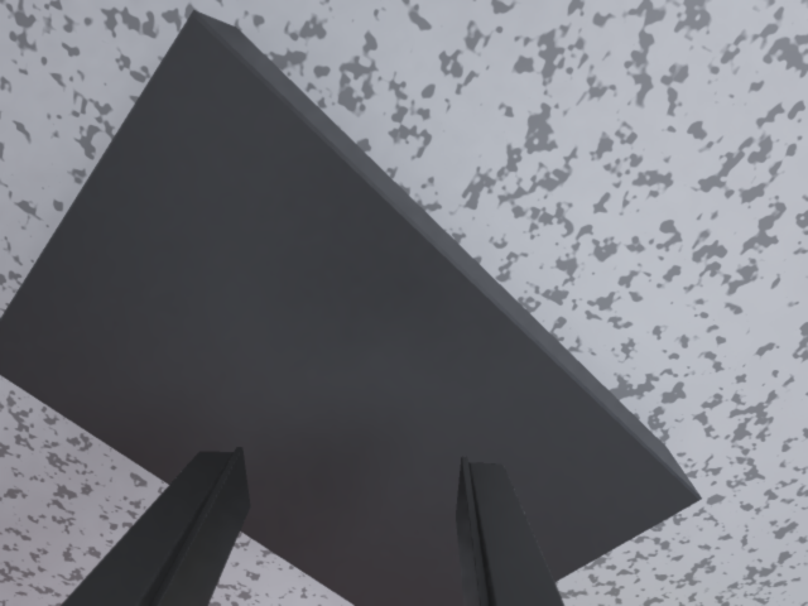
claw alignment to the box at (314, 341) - Left: 1.3 cm, up: 1.3 cm
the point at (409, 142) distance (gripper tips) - 8.1 cm
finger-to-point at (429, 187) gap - 7.4 cm
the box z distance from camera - 11.4 cm
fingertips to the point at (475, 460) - 4.9 cm
